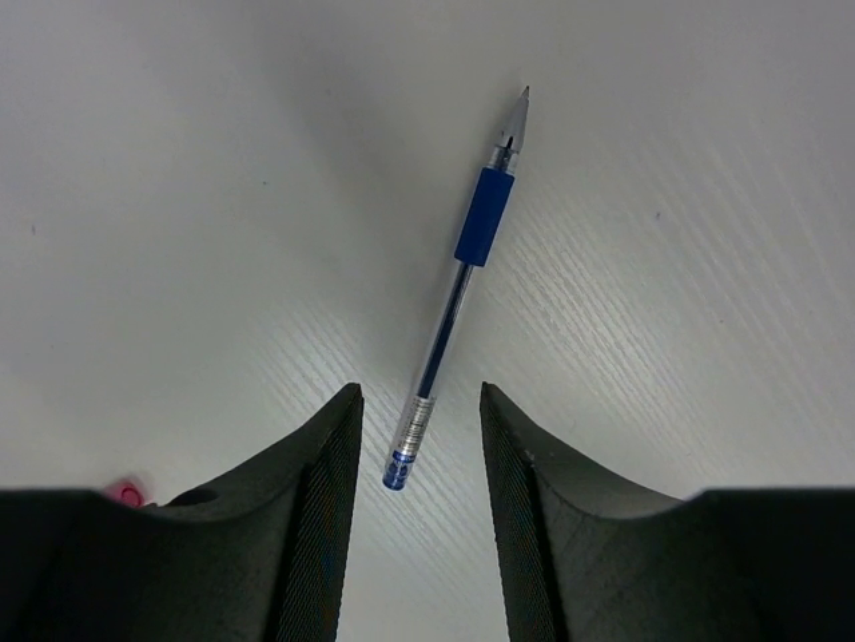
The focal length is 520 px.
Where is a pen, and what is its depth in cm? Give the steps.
Pixel: (494, 186)
Opposite edges: (393, 488), (527, 87)
Size in pixels = √((527 − 393)² + (488 − 87)²) = 423 px
Physical size ≈ 13.9 cm
Depth = focal length × physical size / size in pixels = 520 × 13.9 / 423 = 17.1 cm
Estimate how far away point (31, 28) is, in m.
0.156
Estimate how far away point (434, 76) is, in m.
0.157
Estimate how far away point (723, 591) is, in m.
0.034
